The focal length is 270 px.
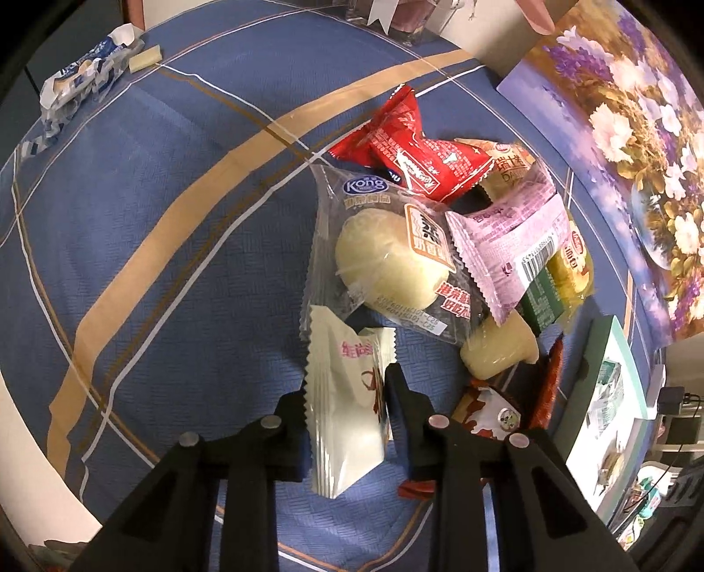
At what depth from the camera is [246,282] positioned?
0.443 feet

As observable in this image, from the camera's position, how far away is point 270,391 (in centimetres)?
12.8

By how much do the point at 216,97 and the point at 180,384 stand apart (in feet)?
0.691

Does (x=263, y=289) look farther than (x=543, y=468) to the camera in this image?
Yes

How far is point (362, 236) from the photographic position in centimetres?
10.7

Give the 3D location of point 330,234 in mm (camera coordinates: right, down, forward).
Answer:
(-8, -29, 111)

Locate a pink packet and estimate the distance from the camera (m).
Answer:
(511, 242), 0.112 m

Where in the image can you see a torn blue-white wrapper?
[79,79]

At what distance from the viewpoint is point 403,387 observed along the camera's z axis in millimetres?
98

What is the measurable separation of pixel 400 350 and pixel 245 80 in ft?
0.804

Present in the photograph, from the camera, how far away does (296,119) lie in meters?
0.160

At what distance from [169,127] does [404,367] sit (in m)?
0.237

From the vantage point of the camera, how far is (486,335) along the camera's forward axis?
5.37 inches

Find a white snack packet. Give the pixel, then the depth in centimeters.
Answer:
[343,409], 8.6 centimeters

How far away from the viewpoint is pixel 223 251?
0.441 ft

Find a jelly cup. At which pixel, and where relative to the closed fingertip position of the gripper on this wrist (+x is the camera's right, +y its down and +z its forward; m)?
(497, 352), offset (0.081, -0.007, 0.000)

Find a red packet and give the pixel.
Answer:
(409, 154)

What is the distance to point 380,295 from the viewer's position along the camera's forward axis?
114mm

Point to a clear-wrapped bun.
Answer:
(392, 264)

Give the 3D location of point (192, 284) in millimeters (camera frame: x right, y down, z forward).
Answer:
(-85, -9, 127)

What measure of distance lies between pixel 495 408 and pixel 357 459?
94mm

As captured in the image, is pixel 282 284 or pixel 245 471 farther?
pixel 282 284

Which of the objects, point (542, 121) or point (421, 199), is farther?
point (542, 121)
